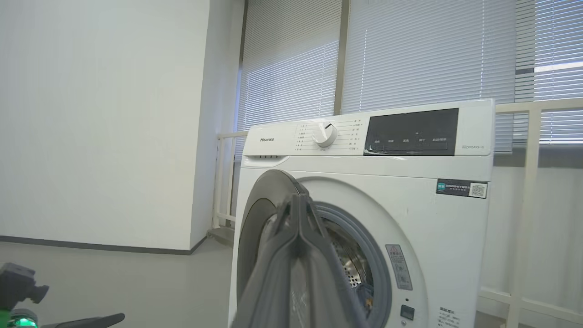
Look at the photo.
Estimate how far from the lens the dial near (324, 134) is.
Depth: 48.7 centimeters.
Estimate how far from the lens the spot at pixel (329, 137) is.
Depth: 47.9 centimeters.
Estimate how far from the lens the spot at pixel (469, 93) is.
Depth: 91.5 centimeters.
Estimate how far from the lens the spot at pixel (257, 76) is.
Depth: 168.2 centimeters.
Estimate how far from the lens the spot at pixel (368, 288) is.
Depth: 41.5 centimeters.
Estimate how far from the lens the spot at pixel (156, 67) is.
Depth: 142.1 centimeters.
